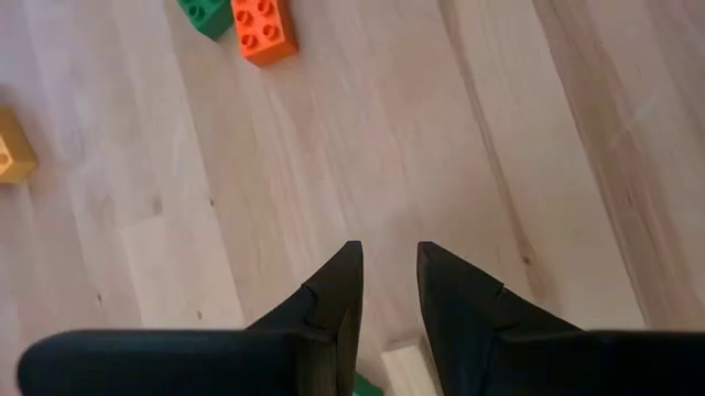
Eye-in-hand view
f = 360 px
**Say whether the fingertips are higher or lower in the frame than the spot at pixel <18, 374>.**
The fingertips are higher in the frame.

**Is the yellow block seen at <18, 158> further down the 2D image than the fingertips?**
No.

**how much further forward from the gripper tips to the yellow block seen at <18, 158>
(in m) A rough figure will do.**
The yellow block seen at <18, 158> is 0.20 m ahead.

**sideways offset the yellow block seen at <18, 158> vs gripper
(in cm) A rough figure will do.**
30 cm left, roughly.

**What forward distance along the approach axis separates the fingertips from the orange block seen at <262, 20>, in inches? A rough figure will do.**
That'd be 6 in.

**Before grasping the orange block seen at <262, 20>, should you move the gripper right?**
no

